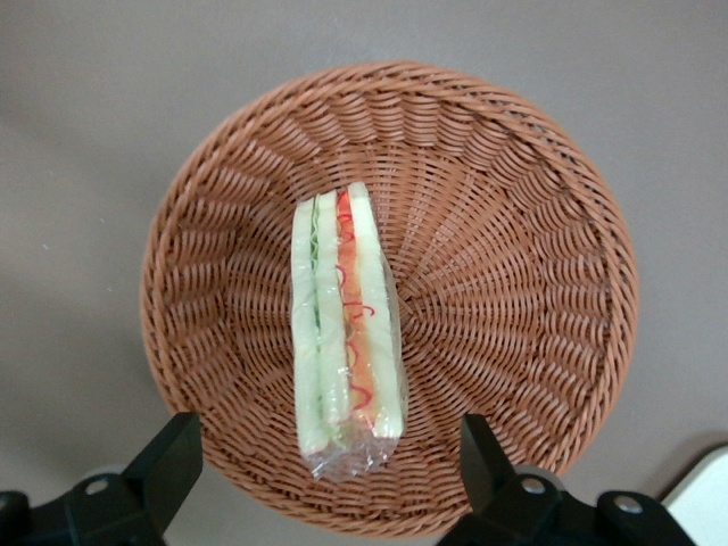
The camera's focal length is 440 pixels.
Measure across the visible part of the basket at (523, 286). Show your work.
True size ≈ 29.0 cm
Opposite edges: (168, 404), (607, 188)
Apparent size = √((607 − 168)² + (404 − 188)²) = 489 px
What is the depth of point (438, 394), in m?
0.313
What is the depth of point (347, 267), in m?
0.230
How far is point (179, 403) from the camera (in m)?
0.277
